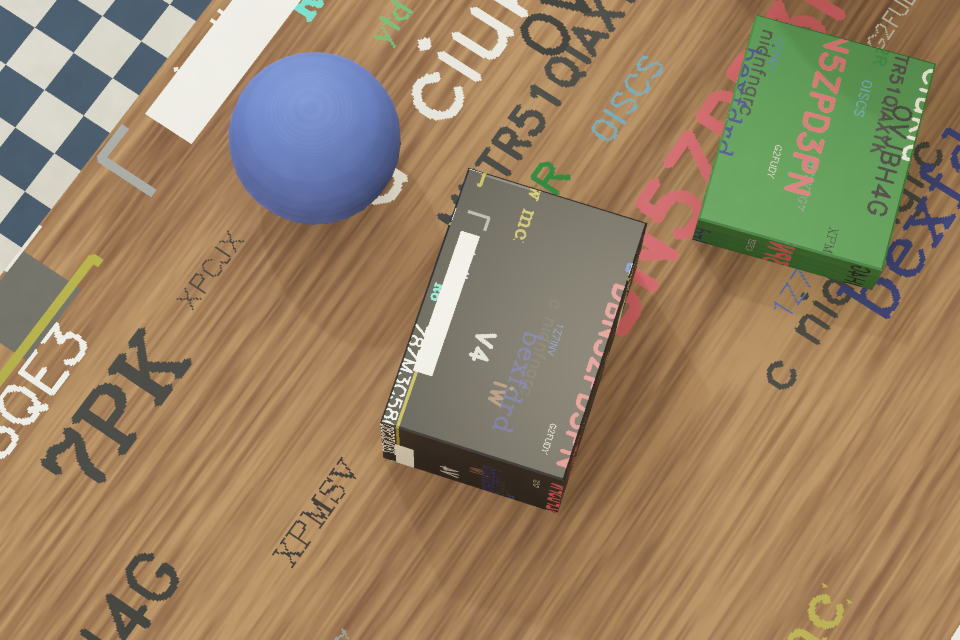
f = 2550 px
1. At what distance from the camera does the ball near [314, 138] appear? Answer in a sentence.
From the viewpoint of this photo, the ball near [314, 138] is 95.8 cm away.
2. how far is it the box near [815, 152] to the surface at [110, 465]
Answer in a sentence.
The segment joining the box near [815, 152] and the surface at [110, 465] has a length of 30.0 cm.
3. Distance of the box near [815, 152] from the lens? Answer in a sentence.
The box near [815, 152] is at a depth of 100.0 cm.
4. What's the depth of the surface at [627, 161] in this frame? Answer in a sentence.
The distance from the camera to the surface at [627, 161] is 102.6 cm.
5. Check: the surface at [110, 465] nearer than 200 cm to camera?
yes
6. What distance is the surface at [394, 388] from the camera at? Answer in a sentence.
The distance from the camera to the surface at [394, 388] is 93.9 cm.
